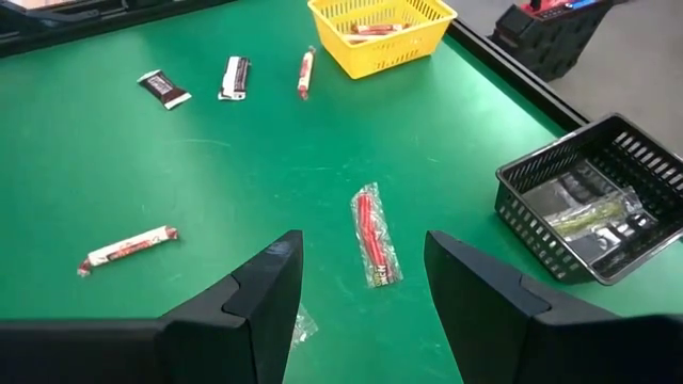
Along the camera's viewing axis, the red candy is 30.7 centimeters out.
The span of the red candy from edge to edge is 2.9 centimeters.
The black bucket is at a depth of 32.3 centimeters.
